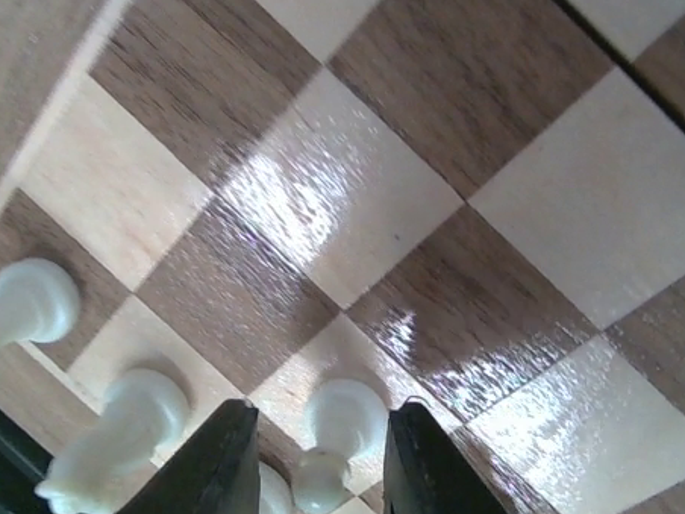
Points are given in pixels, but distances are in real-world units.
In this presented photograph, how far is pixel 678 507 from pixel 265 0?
0.110 metres

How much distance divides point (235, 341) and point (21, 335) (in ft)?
0.135

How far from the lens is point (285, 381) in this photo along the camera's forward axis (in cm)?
11.6

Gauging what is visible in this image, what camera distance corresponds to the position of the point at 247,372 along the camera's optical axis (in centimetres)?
11.7

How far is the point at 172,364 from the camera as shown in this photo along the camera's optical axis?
0.121 meters

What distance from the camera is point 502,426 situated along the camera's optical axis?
0.109 meters

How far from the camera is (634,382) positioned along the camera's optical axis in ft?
0.326

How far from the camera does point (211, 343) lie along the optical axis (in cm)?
11.7

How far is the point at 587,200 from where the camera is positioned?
0.089 metres

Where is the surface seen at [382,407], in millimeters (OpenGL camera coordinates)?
(7, -28, -112)

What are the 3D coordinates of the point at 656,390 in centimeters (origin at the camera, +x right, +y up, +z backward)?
(5.1, -2.2, -9.9)

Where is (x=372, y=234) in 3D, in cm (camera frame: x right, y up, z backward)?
(0.5, 0.4, -10.0)

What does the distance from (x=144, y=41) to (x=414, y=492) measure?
0.079 metres

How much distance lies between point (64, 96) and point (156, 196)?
0.95 inches

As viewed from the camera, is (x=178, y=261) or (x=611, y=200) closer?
(x=611, y=200)

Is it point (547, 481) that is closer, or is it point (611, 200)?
point (611, 200)

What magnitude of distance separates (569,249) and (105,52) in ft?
0.271

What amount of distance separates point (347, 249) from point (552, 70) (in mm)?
42

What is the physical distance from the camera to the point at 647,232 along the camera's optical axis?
0.089 metres

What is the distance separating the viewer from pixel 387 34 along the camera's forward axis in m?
0.086
